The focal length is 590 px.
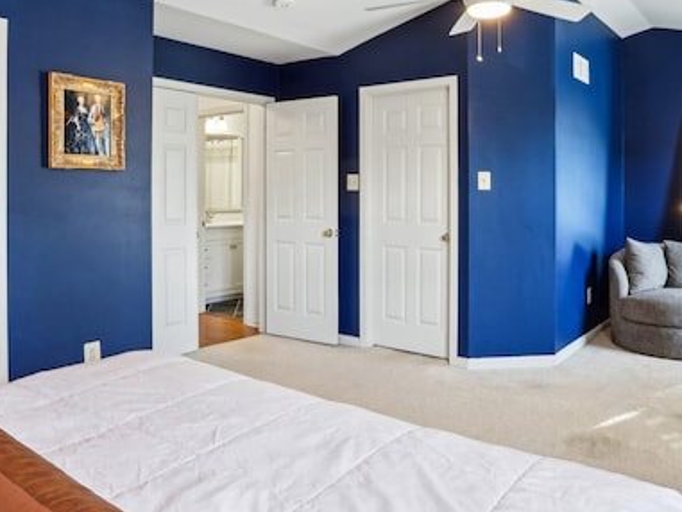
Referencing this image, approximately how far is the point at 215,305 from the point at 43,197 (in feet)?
11.6

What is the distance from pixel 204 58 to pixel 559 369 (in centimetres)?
363

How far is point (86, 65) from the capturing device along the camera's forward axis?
341 cm

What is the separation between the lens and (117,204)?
143 inches

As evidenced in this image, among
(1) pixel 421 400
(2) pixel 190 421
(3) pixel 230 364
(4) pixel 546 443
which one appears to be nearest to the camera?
(2) pixel 190 421

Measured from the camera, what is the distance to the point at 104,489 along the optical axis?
4.46ft

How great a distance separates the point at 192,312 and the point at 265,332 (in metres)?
0.79

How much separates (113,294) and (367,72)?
250 centimetres

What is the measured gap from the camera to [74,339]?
11.5ft

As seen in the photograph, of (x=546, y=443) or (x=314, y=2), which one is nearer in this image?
(x=546, y=443)

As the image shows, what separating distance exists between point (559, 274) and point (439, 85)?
5.44 ft

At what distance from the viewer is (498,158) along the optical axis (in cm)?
411

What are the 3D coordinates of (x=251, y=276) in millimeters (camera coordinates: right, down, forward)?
(-809, 177, 5547)

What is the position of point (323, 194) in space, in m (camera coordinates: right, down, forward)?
(-0.14, -0.53, 4.96)

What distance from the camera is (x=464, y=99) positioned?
411 centimetres

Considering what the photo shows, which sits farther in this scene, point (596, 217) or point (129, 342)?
point (596, 217)

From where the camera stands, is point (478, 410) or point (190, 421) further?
point (478, 410)

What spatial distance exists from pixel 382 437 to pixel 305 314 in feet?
11.9

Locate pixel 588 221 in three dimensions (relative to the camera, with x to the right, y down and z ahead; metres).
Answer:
(2.06, -0.29, 4.70)

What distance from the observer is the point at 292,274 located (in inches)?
205

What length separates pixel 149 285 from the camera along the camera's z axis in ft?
12.7

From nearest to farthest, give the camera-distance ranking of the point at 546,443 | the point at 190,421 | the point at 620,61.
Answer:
the point at 190,421 → the point at 546,443 → the point at 620,61

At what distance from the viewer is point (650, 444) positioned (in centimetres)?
285
